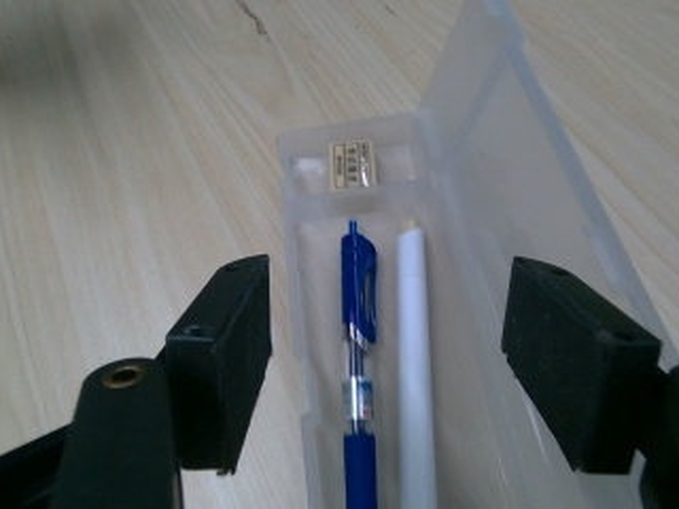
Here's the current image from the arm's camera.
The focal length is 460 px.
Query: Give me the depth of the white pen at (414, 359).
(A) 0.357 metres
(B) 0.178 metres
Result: B
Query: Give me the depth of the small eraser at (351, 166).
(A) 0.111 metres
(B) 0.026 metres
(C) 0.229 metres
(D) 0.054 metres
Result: C
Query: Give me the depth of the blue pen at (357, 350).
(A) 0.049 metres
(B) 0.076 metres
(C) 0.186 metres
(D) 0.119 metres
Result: C
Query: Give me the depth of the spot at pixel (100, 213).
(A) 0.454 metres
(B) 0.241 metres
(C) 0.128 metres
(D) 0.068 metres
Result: B
